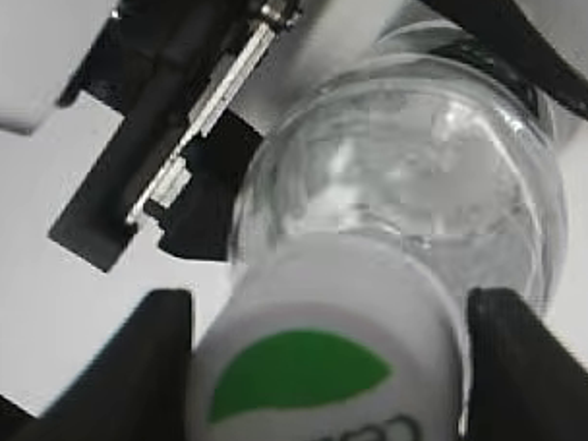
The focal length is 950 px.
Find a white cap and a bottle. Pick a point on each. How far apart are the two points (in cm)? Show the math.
White cap: at (327, 372), depth ~ 9.7 cm
Bottle: at (405, 192), depth ~ 14.0 cm
Offset across the image ~ 2.0 cm
Depth offset = 14.0 - 9.7 = 4.3 cm
Distance = sqrt(offset across the image**2 + depth offset**2) = sqrt(2.0**2 + 4.3**2) = 4.7 cm
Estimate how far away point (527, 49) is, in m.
0.208
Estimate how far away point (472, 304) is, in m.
0.112
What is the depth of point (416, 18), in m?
0.260
